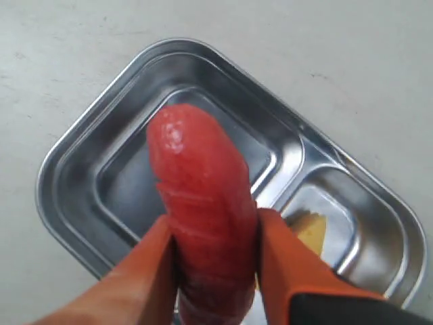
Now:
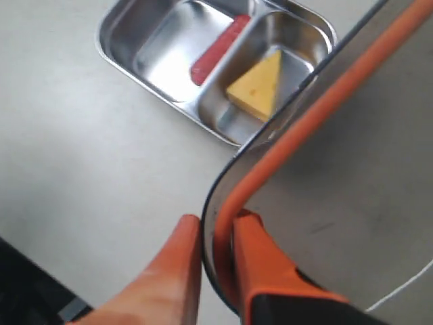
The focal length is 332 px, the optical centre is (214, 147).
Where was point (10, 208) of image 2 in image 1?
out of view
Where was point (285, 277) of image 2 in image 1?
on the gripper
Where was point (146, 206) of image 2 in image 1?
out of view
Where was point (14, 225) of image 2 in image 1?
out of view
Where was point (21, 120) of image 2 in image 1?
out of view
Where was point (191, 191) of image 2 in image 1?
out of view
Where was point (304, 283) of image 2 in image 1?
on the gripper
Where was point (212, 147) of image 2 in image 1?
out of view
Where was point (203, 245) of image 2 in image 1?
on the gripper
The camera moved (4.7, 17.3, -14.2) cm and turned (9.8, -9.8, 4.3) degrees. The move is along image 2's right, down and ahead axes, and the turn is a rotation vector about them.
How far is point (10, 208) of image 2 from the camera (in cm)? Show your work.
In image 1: out of view, so can't triangulate
Depth by eye ≈ 37.6 cm
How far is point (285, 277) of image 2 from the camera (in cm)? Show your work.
In image 1: it moves with the camera, so can't triangulate
Depth by eye ≈ 7.6 cm
